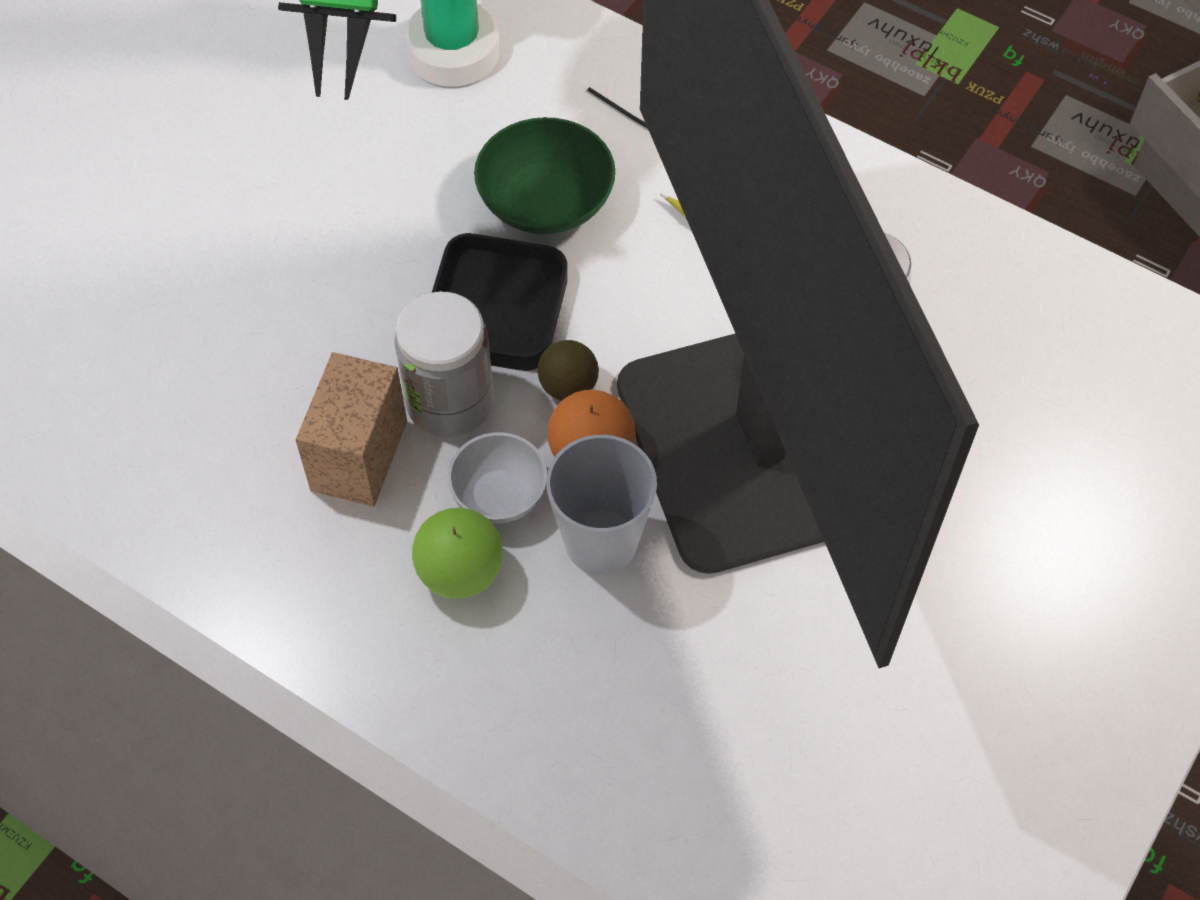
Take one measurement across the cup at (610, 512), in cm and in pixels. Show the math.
True span ≈ 11.5 cm
Edges: (586, 436), (627, 563)
Span in the image = √((627 − 586)² + (563 − 436)²) = 133 px
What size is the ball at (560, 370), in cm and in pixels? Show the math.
True span ≈ 5.2 cm
Edges: (538, 378), (595, 358)
Span in the image = √((595 − 538)² + (378 − 358)²) = 60 px
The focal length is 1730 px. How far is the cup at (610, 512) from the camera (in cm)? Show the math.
Depth = focal length × true span / span in the image = 1730 × 11.5 / 133 = 149.6 cm
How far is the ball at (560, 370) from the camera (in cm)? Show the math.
Depth = focal length × true span / span in the image = 1730 × 5.2 / 60 = 149.9 cm
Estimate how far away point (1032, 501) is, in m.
1.496
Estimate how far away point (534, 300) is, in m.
1.596
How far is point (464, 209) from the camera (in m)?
1.652
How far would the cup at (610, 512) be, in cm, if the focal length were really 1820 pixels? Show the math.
Depth = focal length × true span / span in the image = 1820 × 11.5 / 133 = 157.4 cm
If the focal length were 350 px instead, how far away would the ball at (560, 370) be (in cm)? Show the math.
Depth = focal length × true span / span in the image = 350 × 5.2 / 60 = 30.3 cm
